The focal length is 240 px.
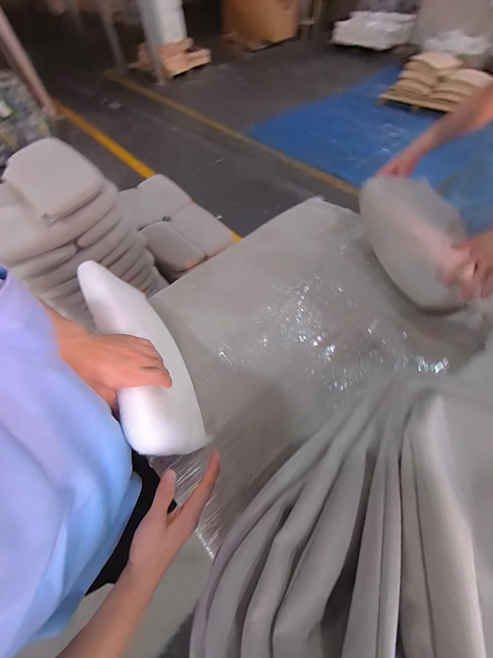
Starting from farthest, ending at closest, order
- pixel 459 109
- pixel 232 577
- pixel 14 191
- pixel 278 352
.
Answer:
pixel 14 191 > pixel 459 109 > pixel 278 352 > pixel 232 577

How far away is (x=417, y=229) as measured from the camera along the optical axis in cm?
68.6

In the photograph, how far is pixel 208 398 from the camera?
0.550 m

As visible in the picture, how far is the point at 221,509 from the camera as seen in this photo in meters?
0.452

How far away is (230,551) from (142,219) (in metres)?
1.666

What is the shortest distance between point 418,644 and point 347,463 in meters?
0.148

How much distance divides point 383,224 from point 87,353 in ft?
2.836

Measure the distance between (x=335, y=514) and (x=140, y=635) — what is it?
1.087 meters

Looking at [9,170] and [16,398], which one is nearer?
[16,398]

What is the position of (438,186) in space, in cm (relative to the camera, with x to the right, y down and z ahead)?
(59.3, -44.0, 72.9)

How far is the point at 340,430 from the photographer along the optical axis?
34.5cm

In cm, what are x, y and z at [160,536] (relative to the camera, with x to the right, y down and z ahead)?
(-11.8, 28.4, 32.3)

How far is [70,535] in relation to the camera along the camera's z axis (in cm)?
26.4

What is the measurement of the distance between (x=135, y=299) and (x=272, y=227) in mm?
543

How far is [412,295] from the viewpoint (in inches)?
24.96

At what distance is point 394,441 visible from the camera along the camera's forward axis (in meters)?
0.296

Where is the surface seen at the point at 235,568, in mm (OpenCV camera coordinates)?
(-13, 279, 274)

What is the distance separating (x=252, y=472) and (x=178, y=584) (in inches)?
32.76

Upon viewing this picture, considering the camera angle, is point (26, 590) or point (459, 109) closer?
point (26, 590)

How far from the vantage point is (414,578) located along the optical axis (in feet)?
0.791

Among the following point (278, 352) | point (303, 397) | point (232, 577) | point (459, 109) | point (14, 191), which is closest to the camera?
point (232, 577)

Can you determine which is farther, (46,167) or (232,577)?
(46,167)

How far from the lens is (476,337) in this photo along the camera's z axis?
0.614m
